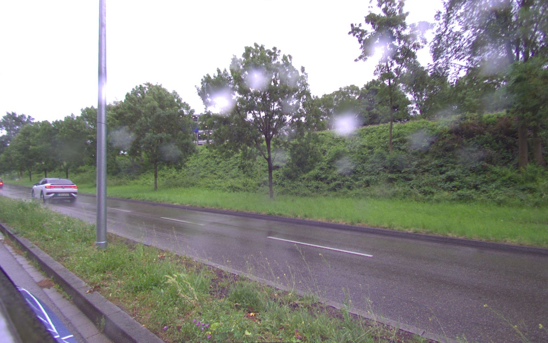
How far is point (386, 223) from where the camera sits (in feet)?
30.4

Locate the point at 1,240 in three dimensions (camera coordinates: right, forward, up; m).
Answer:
(-6.28, 6.68, -1.59)

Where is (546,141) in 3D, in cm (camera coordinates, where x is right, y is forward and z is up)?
(1451, 1491, 145)

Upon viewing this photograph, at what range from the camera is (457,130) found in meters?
19.0

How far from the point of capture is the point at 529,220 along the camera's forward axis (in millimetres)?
9311

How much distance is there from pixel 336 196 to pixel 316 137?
446 centimetres

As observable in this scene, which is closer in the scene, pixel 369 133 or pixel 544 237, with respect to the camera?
pixel 544 237

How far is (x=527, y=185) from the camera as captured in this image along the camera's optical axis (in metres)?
13.1

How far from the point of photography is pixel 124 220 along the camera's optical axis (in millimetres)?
10723

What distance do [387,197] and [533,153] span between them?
25.3 ft

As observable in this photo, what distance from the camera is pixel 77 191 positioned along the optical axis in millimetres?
17481

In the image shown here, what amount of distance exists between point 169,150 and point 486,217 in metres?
21.9

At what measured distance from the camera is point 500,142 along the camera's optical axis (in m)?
16.8

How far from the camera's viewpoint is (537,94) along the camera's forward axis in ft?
29.3

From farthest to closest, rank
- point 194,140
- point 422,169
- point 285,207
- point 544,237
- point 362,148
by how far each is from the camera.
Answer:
point 194,140, point 362,148, point 422,169, point 285,207, point 544,237

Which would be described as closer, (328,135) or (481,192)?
(481,192)

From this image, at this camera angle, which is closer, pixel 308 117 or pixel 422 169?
pixel 308 117

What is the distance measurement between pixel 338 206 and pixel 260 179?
11075 millimetres

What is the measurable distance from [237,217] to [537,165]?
14.3 meters

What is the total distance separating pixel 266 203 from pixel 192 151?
14343 millimetres

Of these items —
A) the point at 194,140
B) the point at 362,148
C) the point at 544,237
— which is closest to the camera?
the point at 544,237

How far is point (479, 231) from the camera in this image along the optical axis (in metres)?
7.80

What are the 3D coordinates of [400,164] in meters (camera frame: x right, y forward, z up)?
(8.32, 18.12, 0.40)
